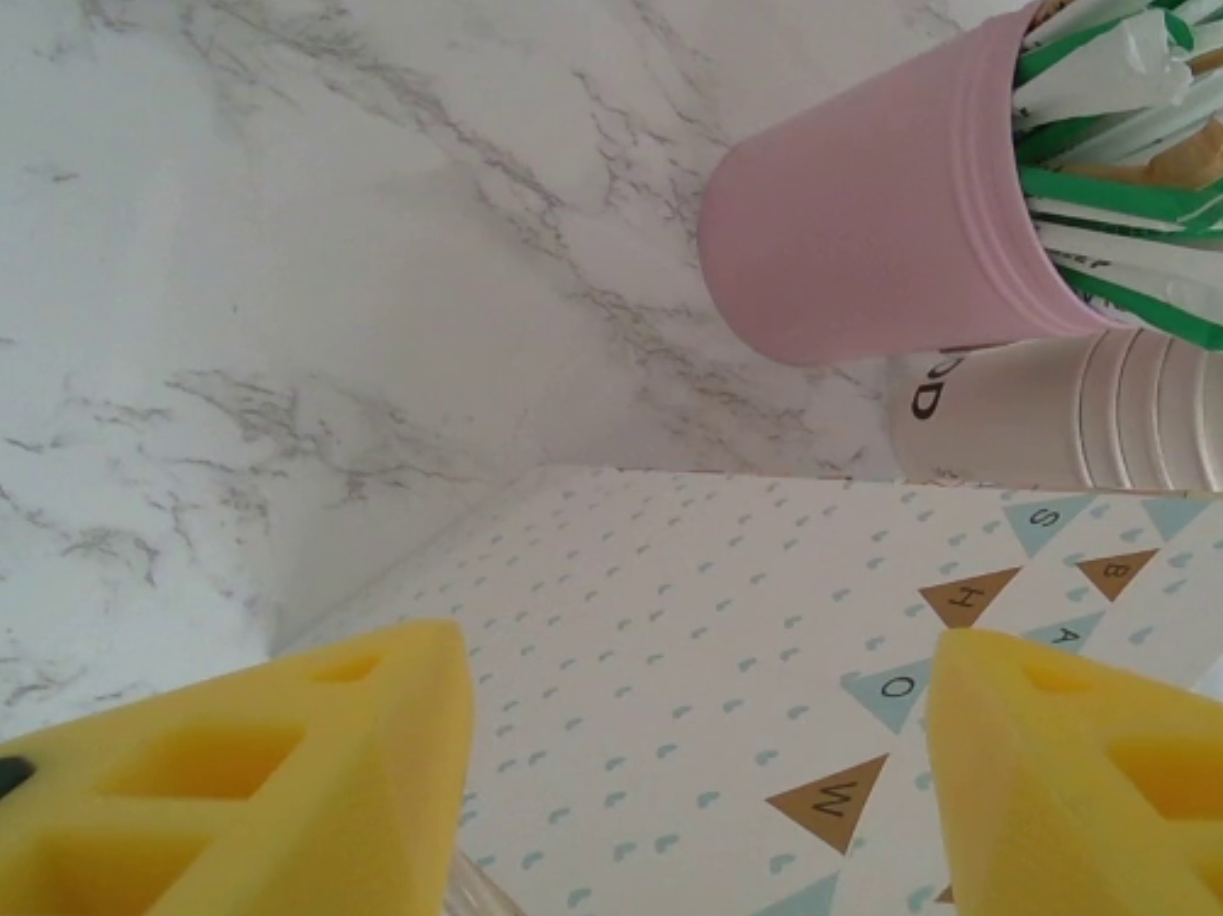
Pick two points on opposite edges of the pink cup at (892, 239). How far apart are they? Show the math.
Actual size ≈ 9.8 cm
Endpoints: (854, 88), (921, 350)
Size in the image = sqrt((921 - 854)^2 + (350 - 88)^2) = 270 px
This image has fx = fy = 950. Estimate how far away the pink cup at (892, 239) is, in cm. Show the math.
Depth = focal length * actual size / size in the image = 950 * 9.8 / 270 = 34.5 cm
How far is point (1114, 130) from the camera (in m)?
0.25
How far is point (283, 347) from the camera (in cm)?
30.6
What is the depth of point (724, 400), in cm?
39.9
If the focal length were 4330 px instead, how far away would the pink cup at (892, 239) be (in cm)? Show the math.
Depth = focal length * actual size / size in the image = 4330 * 9.8 / 270 = 157.2 cm
